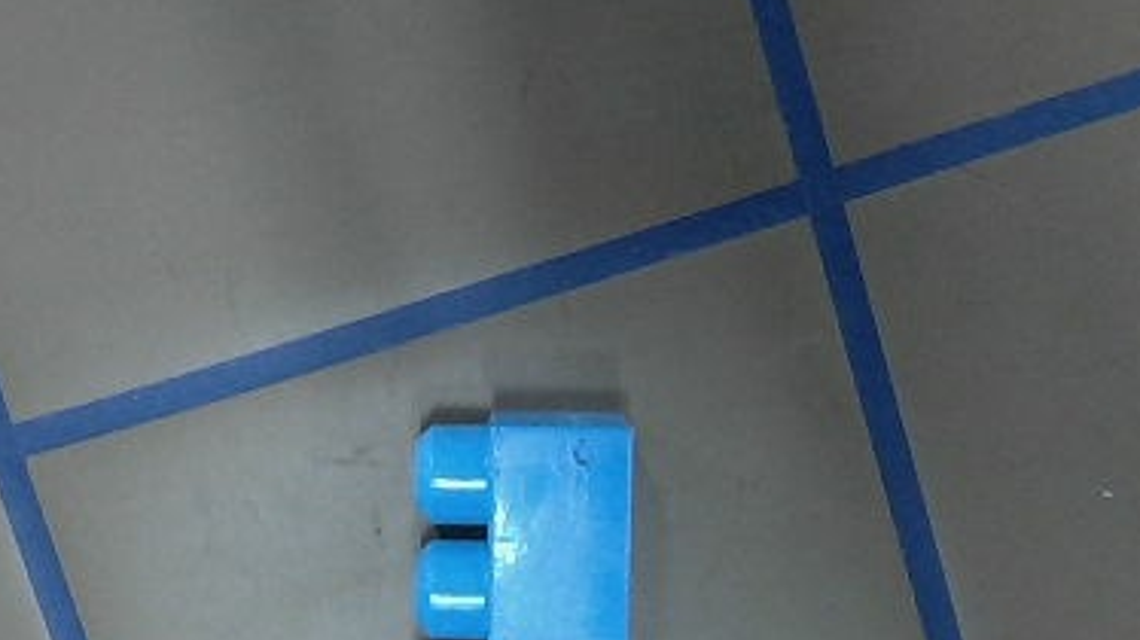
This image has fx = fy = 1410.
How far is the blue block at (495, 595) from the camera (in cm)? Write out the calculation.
Physical size ≈ 5.7 cm
Edges: (416, 595), (629, 595)
Apparent size = 629 − 416 = 213 px
Depth = focal length × physical size ÷ apparent size = 1410 × 5.7 ÷ 213 = 37.7 cm
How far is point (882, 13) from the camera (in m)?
0.381
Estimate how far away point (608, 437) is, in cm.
36.6
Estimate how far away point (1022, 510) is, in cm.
40.0
